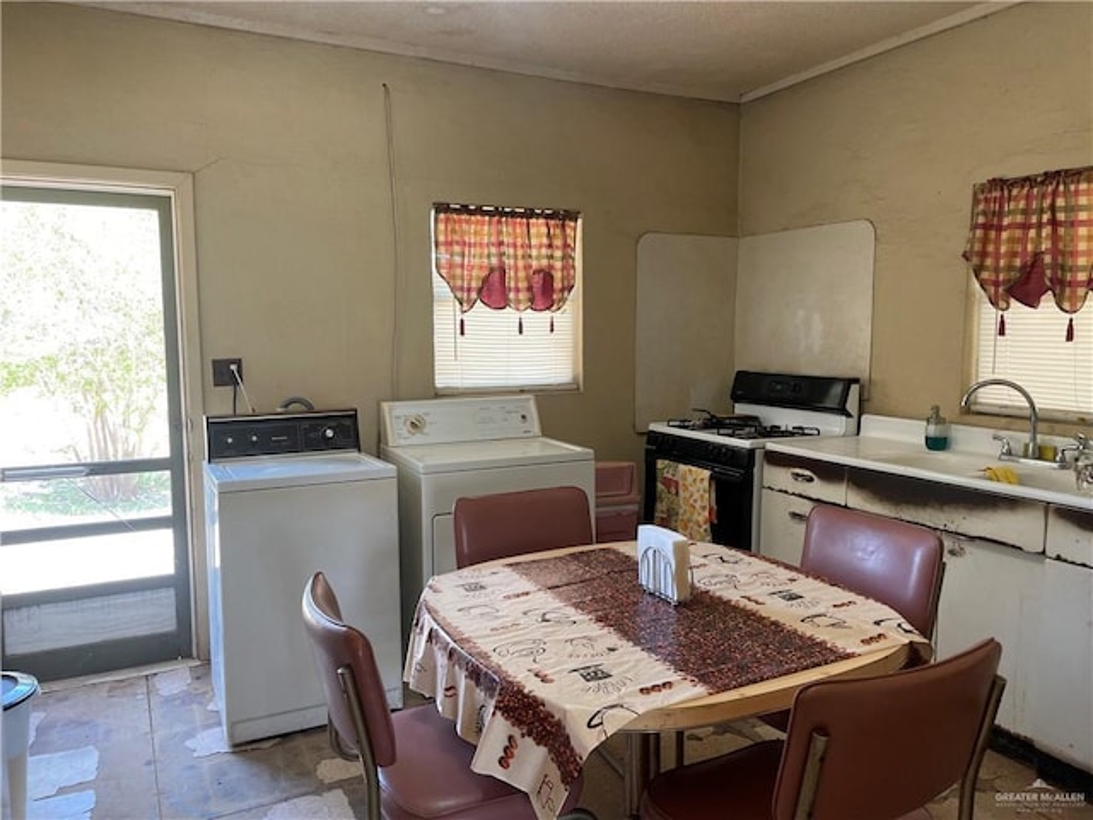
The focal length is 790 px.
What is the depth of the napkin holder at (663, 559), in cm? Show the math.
Edges: (664, 527), (664, 600)
True span ≈ 17.3 cm
Span in the image = 600 − 527 = 73 px
Depth = focal length × true span ÷ span in the image = 790 × 17.3 ÷ 73 = 187.2 cm
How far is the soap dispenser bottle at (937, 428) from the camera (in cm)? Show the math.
Edges: (937, 404), (934, 451)
True span ≈ 18.9 cm
Span in the image = √((937 − 934)² + (451 − 404)²) = 47 px
Depth = focal length × true span ÷ span in the image = 790 × 18.9 ÷ 47 = 317.7 cm
